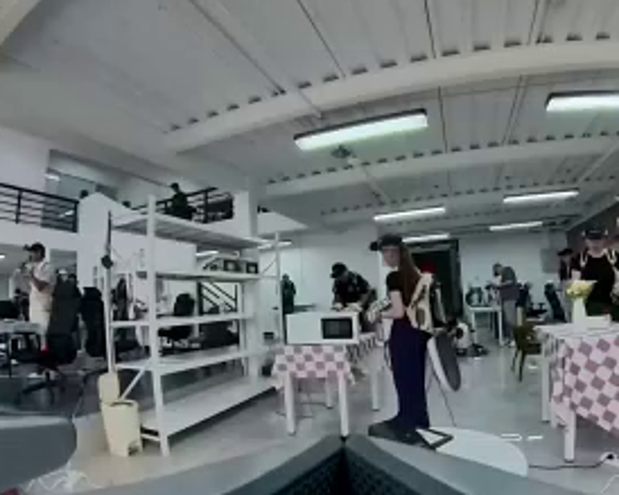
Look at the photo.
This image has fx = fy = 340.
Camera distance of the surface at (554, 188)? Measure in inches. 181.0
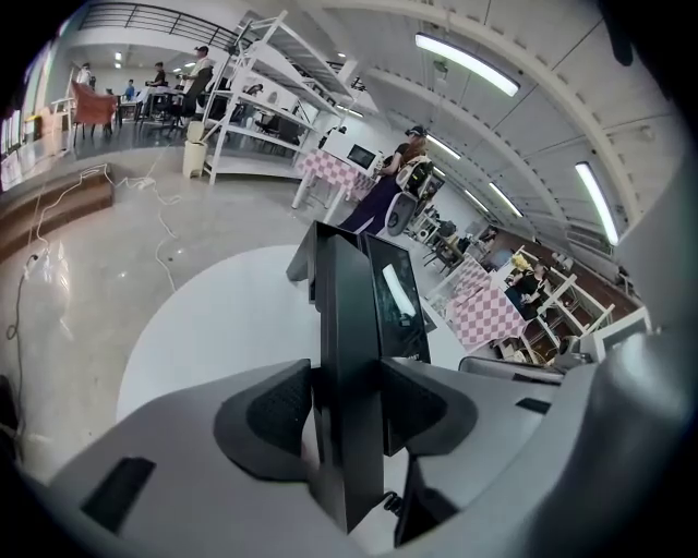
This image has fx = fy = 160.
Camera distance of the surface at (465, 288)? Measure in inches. 49.2
